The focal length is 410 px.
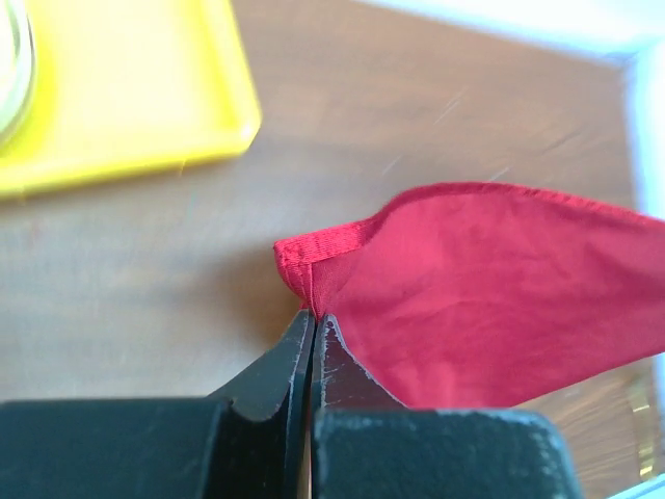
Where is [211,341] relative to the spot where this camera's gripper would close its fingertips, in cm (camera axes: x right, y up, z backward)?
(-11.3, -6.0, -23.5)

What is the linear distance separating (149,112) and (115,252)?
131 millimetres

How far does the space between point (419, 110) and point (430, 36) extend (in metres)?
0.104

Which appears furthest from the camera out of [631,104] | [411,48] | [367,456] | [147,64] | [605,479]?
[631,104]

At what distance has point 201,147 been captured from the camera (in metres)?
0.330

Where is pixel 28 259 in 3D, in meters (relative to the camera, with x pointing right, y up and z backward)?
(-0.254, -0.005, -0.327)

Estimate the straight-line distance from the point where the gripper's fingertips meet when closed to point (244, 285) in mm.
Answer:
265

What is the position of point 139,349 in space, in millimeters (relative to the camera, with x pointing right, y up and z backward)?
(-177, -86, -357)

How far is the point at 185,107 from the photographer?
1.261 ft

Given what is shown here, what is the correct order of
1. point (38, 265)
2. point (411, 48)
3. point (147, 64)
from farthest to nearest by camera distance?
point (411, 48) → point (147, 64) → point (38, 265)

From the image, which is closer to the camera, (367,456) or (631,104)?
(367,456)

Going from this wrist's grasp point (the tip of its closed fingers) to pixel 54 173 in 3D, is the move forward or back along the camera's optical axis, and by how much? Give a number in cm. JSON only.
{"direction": "forward", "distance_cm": 13.7}

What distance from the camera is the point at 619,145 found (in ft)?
2.221

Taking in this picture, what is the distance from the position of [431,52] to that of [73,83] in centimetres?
40.3

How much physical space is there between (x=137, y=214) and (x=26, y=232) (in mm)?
84

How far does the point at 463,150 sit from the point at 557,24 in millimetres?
297

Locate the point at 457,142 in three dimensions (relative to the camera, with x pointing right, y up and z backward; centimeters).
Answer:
(15.4, 14.2, -52.4)

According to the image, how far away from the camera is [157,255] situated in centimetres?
36.8

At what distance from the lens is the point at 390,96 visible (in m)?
0.485

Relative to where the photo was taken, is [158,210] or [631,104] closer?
[158,210]

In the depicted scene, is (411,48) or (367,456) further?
(411,48)

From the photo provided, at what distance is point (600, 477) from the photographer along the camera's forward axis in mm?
604

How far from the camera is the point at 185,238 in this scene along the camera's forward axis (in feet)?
1.243

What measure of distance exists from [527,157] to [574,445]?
42.4cm

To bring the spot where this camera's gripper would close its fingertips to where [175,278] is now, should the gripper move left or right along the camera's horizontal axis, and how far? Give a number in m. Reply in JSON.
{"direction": "left", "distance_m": 0.143}

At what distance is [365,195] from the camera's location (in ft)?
1.516

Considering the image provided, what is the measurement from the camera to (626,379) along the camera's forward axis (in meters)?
0.643
